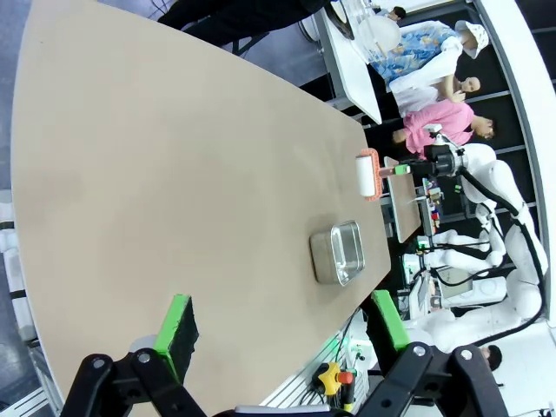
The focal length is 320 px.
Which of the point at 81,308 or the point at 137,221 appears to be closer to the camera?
the point at 81,308

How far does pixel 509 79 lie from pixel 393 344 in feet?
15.35

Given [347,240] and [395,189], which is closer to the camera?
[347,240]

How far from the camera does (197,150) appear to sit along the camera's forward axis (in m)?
0.42

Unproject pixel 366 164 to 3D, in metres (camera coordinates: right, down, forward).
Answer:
(0.226, -0.124, 0.776)

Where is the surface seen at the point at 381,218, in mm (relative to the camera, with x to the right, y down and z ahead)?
(406, 20, 1182)

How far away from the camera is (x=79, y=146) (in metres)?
0.28

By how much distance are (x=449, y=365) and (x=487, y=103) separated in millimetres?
4657

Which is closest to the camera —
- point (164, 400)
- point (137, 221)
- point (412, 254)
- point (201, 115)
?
point (164, 400)

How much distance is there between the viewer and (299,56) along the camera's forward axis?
3.16 meters

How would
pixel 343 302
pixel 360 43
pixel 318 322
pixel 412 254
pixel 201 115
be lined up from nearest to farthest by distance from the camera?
pixel 201 115, pixel 318 322, pixel 343 302, pixel 360 43, pixel 412 254

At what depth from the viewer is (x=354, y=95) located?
1.29 metres

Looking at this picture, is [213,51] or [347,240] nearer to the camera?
[213,51]

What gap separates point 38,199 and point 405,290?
2193 millimetres

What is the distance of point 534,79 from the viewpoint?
9.302ft

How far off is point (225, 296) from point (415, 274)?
1.97m

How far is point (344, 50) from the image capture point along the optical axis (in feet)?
4.39

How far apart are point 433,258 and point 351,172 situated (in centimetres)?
136.2

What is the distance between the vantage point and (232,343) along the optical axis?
411 millimetres

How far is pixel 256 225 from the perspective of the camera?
50.7cm

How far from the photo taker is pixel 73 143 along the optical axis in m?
0.27

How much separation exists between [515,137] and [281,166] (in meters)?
4.23

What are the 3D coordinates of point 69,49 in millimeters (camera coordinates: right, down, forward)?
(-232, -183, 265)
